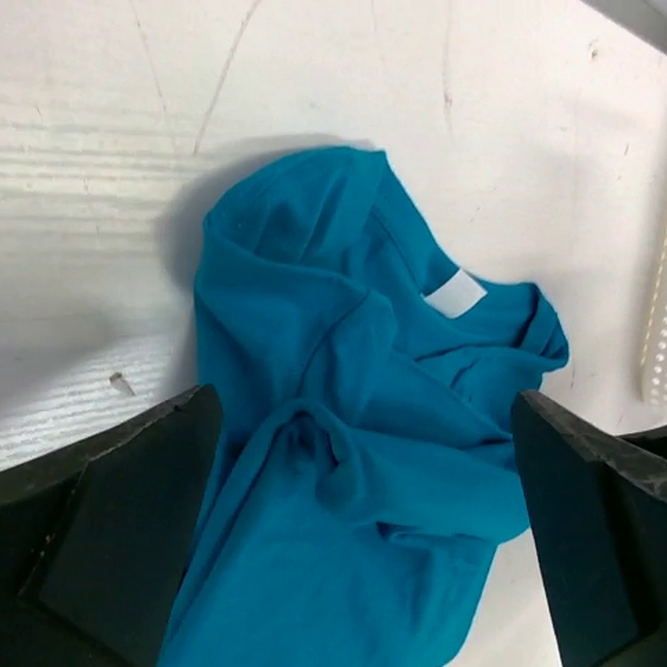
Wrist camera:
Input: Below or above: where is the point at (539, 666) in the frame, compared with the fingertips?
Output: below
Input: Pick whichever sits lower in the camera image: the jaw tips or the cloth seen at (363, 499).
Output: the cloth seen at (363, 499)
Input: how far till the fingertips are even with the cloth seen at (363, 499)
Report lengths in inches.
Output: 0.2 in
